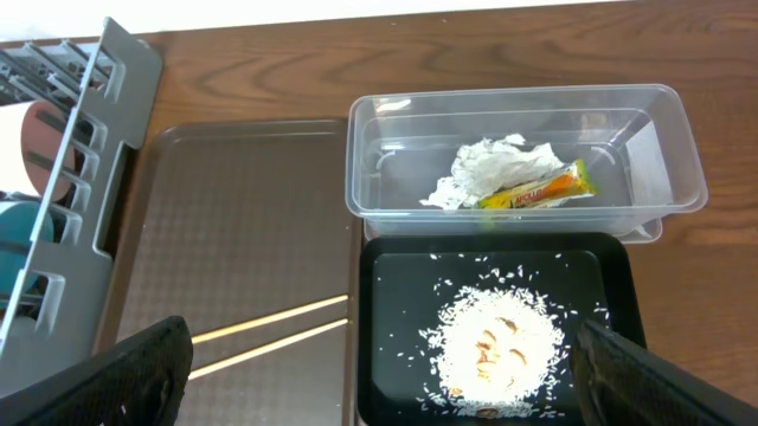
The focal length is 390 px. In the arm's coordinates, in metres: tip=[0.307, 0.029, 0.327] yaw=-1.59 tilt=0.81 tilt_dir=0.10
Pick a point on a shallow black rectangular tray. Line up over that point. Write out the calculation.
Shallow black rectangular tray: pixel (391, 284)
Spot straight below the gripper: (415, 359)
Gap right in the picture ~ -0.025 m
Gap up in the picture ~ 0.079 m
Picture right, in the arm's axes = (cos(yaw), sin(yaw)) = (cos(-1.59), sin(-1.59)) = (-0.019, -1.000)
Picture up, in the arm's axes = (-sin(yaw), cos(yaw)) = (1.000, -0.019)
Move = gap right * picture right + gap up * picture up = -0.025 * (-0.019, -1.000) + 0.079 * (1.000, -0.019) = (0.079, 0.023) m
Goal = tip + move = (0.307, 0.029) + (0.079, 0.023) = (0.386, 0.052) m
Distance to move = sqrt(0.079**2 + 0.023**2) = 0.082 m
Already lined up (within 0.02 m)? 0.082 >= 0.02, so no
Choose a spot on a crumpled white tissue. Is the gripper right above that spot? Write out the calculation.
Crumpled white tissue: pixel (498, 166)
Spot straight below the gripper: (415, 359)
Gap right in the picture ~ 0.100 m
Gap up in the picture ~ 0.207 m
Picture right, in the arm's axes = (cos(yaw), sin(yaw)) = (cos(-1.59), sin(-1.59)) = (-0.019, -1.000)
Picture up, in the arm's axes = (-sin(yaw), cos(yaw)) = (1.000, -0.019)
Move = gap right * picture right + gap up * picture up = 0.100 * (-0.019, -1.000) + 0.207 * (1.000, -0.019) = (0.205, -0.104) m
Goal = tip + move = (0.307, 0.029) + (0.205, -0.104) = (0.512, -0.075) m
Distance to move = sqrt(0.205**2 + (-0.104)**2) = 0.230 m
Lined up (within 0.02 m)? 0.230 >= 0.02, so no
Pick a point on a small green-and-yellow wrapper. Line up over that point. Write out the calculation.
Small green-and-yellow wrapper: pixel (539, 188)
Spot straight below the gripper: (415, 359)
Gap right in the picture ~ 0.142 m
Gap up in the picture ~ 0.178 m
Picture right, in the arm's axes = (cos(yaw), sin(yaw)) = (cos(-1.59), sin(-1.59)) = (-0.019, -1.000)
Picture up, in the arm's axes = (-sin(yaw), cos(yaw)) = (1.000, -0.019)
Move = gap right * picture right + gap up * picture up = 0.142 * (-0.019, -1.000) + 0.178 * (1.000, -0.019) = (0.175, -0.145) m
Goal = tip + move = (0.307, 0.029) + (0.175, -0.145) = (0.482, -0.116) m
Distance to move = sqrt(0.175**2 + (-0.145)**2) = 0.227 m
Already lined up (within 0.02 m)? 0.227 >= 0.02, so no
